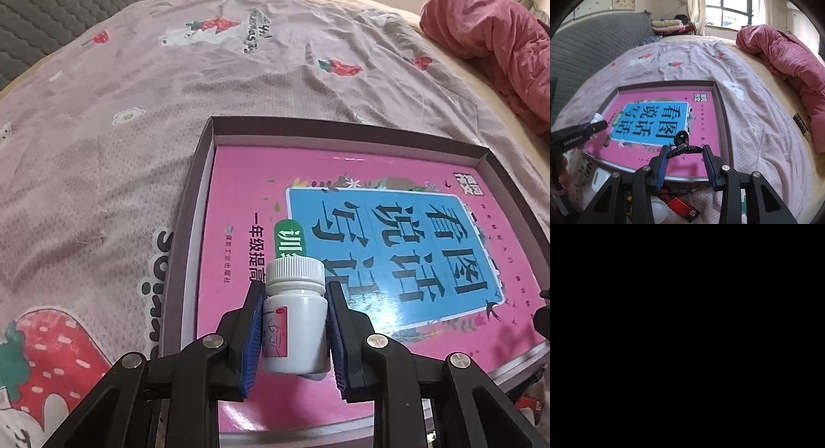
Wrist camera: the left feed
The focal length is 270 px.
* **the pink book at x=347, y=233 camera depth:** 19 cm
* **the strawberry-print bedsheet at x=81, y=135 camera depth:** 21 cm
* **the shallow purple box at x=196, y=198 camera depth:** 17 cm
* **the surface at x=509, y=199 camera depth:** 21 cm
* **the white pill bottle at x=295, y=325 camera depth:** 10 cm
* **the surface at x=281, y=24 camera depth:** 44 cm
